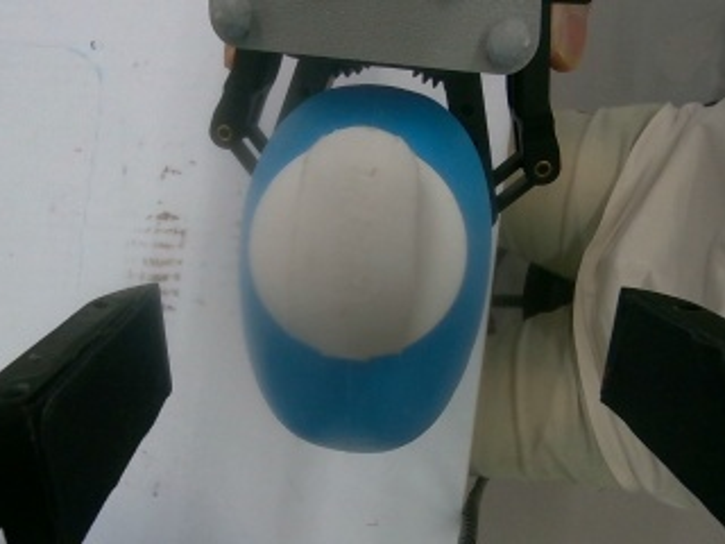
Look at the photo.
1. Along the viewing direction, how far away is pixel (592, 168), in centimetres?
It's roughly 46.5cm from the lens.
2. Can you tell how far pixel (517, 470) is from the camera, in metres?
0.500m from the camera.
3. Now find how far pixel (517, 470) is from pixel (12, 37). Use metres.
Around 0.581m, point to point.
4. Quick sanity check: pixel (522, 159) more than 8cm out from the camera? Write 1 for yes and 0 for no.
1
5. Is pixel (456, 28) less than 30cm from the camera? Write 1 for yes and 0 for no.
1
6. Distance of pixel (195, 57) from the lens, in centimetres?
Roughly 35.2cm.
